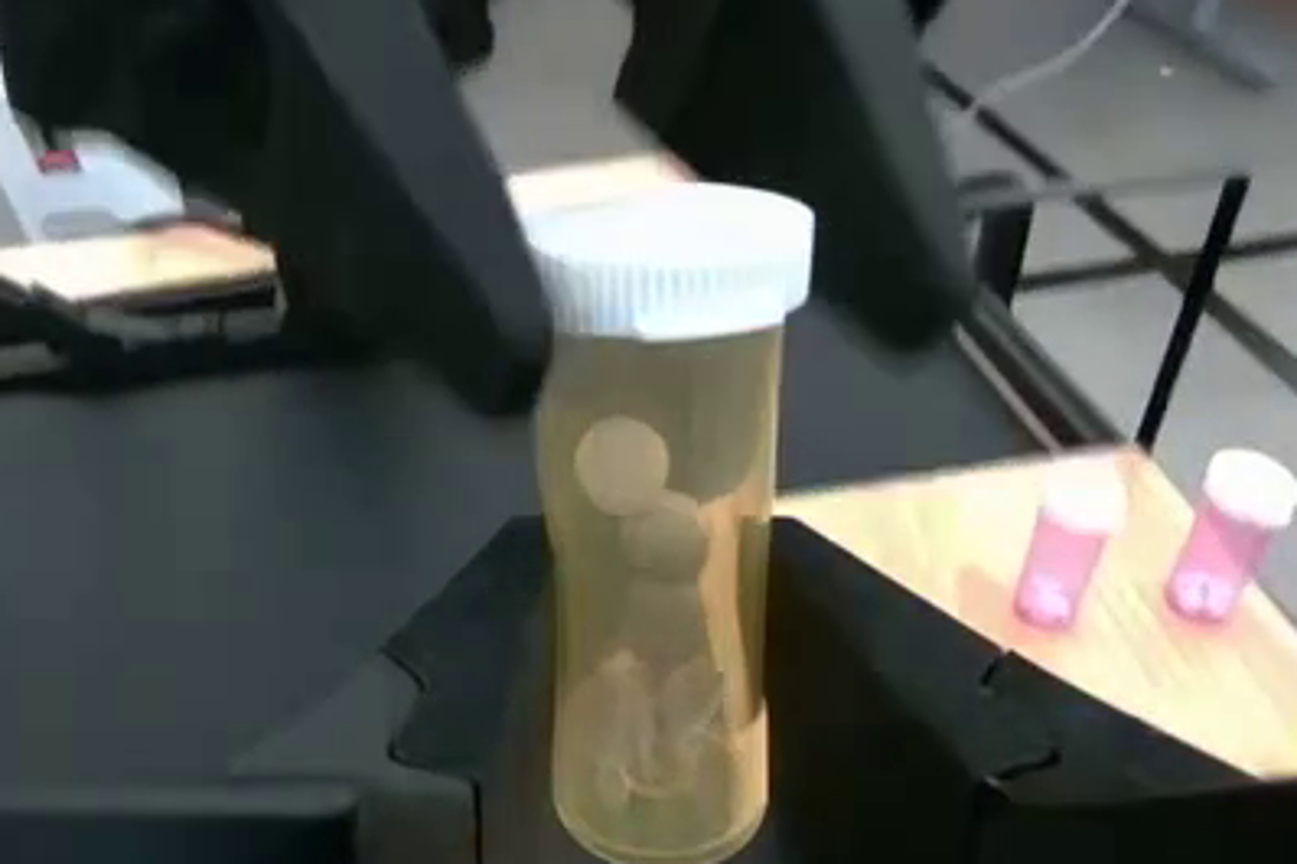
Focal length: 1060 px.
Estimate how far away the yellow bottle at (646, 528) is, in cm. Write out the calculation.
Actual size ~ 2.0 cm
Endpoints: (545, 528), (770, 528)
Size in the image = 770 - 545 = 225 px
Distance = focal length * actual size / size in the image = 1060 * 2.0 / 225 = 9.4 cm
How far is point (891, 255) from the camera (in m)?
0.10
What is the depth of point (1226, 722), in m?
0.36
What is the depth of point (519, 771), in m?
0.07
